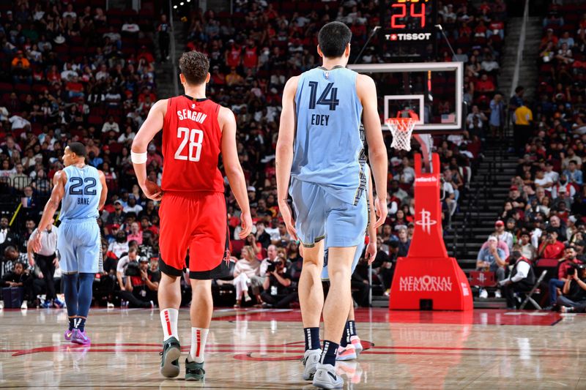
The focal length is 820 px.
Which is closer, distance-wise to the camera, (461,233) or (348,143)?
(348,143)

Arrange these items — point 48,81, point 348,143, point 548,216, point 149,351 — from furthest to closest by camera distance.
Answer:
point 48,81
point 548,216
point 149,351
point 348,143

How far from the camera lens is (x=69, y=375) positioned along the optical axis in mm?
5504

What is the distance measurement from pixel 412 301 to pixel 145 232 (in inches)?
244

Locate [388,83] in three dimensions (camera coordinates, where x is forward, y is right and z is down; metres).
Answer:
(13.72, 1.59, -1.85)

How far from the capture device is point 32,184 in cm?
1930

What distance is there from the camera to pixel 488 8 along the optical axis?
77.8 feet

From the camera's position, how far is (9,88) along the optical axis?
75.4ft

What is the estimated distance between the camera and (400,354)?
6.71 metres

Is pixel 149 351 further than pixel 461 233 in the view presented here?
No

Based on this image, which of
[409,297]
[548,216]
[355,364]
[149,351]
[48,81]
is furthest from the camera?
[48,81]

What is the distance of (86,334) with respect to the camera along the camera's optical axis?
9.20 metres

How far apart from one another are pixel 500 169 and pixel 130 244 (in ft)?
30.1

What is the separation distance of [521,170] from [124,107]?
35.6 ft

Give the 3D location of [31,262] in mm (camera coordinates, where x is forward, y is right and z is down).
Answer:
(9953, -3151, 813)

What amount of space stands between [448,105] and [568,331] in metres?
5.23

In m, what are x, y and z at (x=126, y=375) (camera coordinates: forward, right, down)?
(5.50, -1.11, 1.20)

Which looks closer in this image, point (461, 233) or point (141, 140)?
point (141, 140)

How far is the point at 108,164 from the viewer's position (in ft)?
65.9

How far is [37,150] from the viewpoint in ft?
67.1

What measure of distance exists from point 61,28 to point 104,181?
58.4 feet

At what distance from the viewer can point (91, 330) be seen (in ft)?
31.8

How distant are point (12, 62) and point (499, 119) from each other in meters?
13.5
